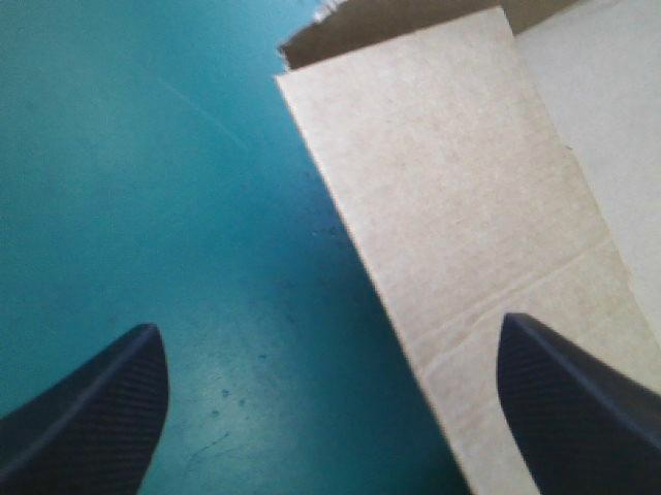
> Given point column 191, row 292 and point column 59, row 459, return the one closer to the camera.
Point column 59, row 459.
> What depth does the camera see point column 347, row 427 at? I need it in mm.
281 millimeters.
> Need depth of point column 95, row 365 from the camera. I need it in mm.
96 millimeters.
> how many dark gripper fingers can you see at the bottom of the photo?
two
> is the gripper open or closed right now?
it's open
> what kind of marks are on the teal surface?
it has some pale scuffs and blotches, plus a faint scratch and a few dark specks.
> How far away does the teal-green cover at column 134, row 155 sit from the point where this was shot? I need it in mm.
293 millimeters.
